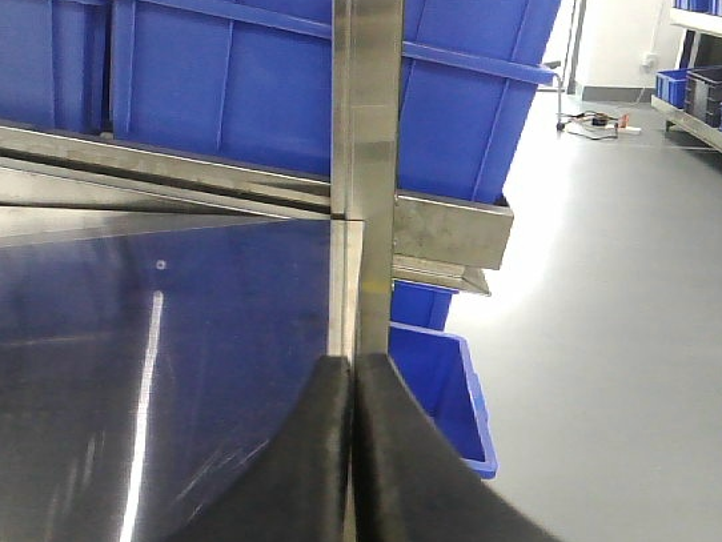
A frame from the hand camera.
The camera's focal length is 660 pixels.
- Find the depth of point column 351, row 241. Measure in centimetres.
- 61.9 cm
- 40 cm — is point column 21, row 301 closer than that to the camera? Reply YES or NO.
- NO
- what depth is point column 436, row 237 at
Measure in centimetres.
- 73.3 cm
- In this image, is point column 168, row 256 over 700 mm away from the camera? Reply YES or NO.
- NO
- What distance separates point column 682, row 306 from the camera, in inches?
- 89.0 in
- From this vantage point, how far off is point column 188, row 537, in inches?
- 2.6 in
